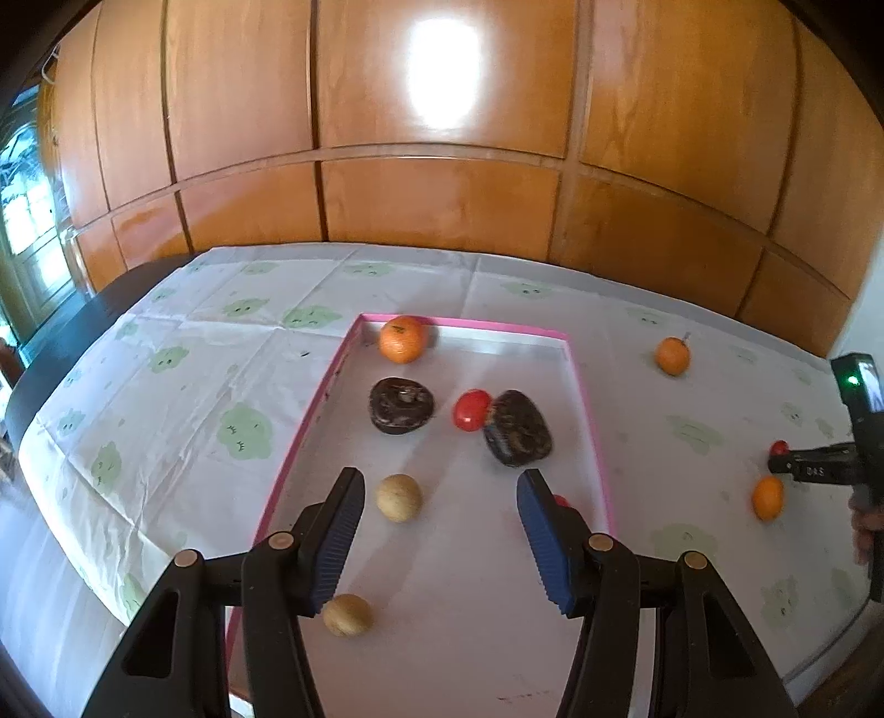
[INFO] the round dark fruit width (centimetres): 4.5
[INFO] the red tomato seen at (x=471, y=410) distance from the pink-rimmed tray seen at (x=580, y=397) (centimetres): 8.3
